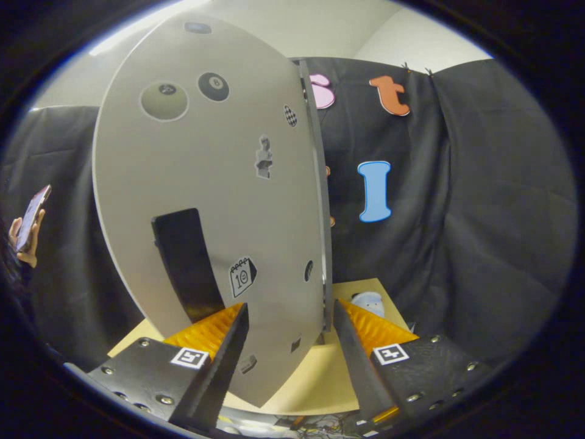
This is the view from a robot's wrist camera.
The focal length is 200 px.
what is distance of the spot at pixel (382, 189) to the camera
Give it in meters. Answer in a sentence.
The distance from the camera to the spot at pixel (382, 189) is 0.818 m.
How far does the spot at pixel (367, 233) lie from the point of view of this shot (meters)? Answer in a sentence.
From where the picture was taken, the spot at pixel (367, 233) is about 0.904 m away.
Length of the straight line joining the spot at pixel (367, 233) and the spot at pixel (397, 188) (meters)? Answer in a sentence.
As the crow flies, the spot at pixel (367, 233) to the spot at pixel (397, 188) is 0.281 m.
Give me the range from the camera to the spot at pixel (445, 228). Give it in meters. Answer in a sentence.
From the viewpoint of this photo, the spot at pixel (445, 228) is 0.802 m away.
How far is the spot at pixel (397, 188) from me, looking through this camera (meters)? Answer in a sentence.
The distance from the camera to the spot at pixel (397, 188) is 0.804 m.
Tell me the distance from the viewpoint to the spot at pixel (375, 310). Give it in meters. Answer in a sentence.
From the viewpoint of this photo, the spot at pixel (375, 310) is 0.645 m away.
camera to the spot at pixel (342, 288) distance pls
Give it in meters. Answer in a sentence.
Seen from the camera, the spot at pixel (342, 288) lies at a depth of 0.979 m.
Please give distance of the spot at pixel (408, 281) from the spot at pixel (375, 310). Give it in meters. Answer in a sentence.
A string stretched from the spot at pixel (408, 281) to the spot at pixel (375, 310) would measure 0.518 m.
